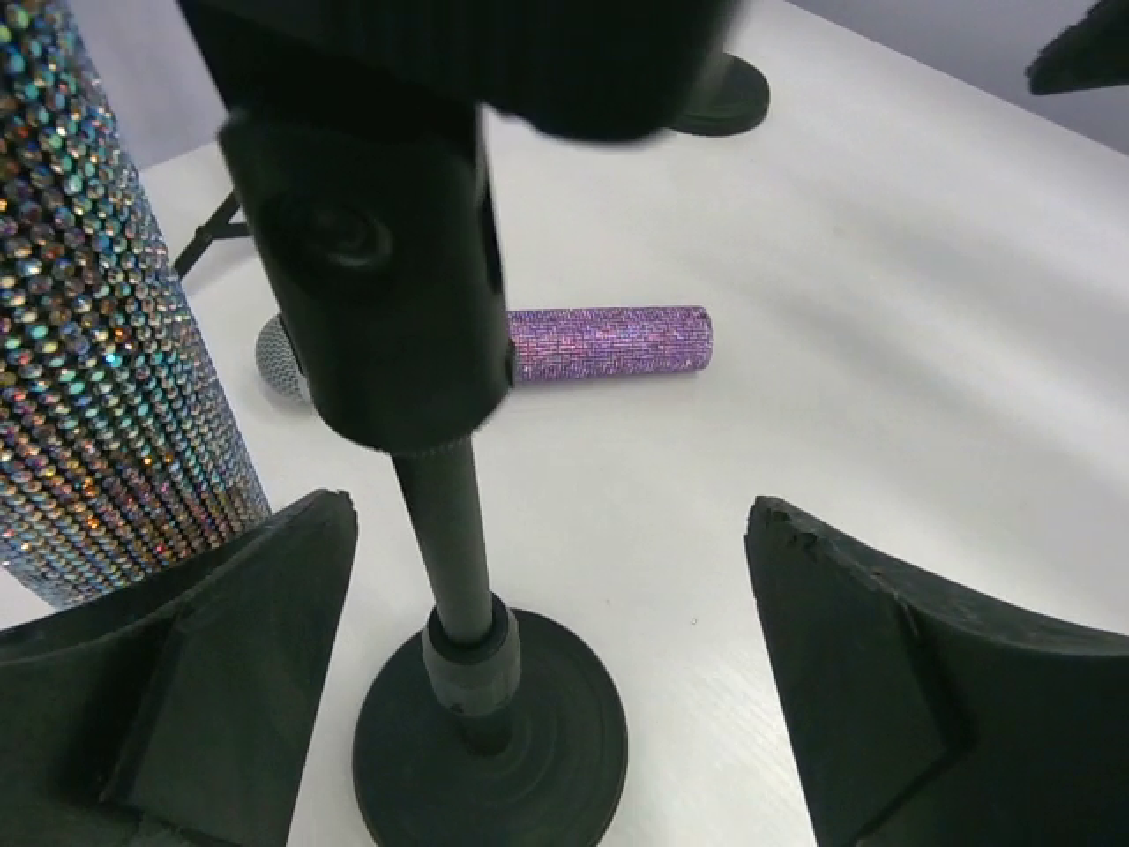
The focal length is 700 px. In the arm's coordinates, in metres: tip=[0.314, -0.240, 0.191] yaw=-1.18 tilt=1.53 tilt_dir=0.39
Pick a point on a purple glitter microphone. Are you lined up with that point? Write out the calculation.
Purple glitter microphone: pixel (653, 339)
Where the gripper would land if lowered vertically: (546, 718)
Gap right in the picture ~ 0.055 m
Gap up in the picture ~ 0.187 m
Picture right, in the arm's axes = (cos(yaw), sin(yaw)) = (cos(-1.18), sin(-1.18)) = (0.381, -0.925)
Picture up, in the arm's axes = (-sin(yaw), cos(yaw)) = (0.925, 0.381)
Move = gap right * picture right + gap up * picture up = 0.055 * (0.381, -0.925) + 0.187 * (0.925, 0.381) = (0.194, 0.020) m
Target = tip + move = (0.314, -0.240) + (0.194, 0.020) = (0.508, -0.220) m
Distance to move = sqrt(0.194**2 + 0.020**2) = 0.195 m
Lined up (within 0.02 m)? 0.195 >= 0.02, so no
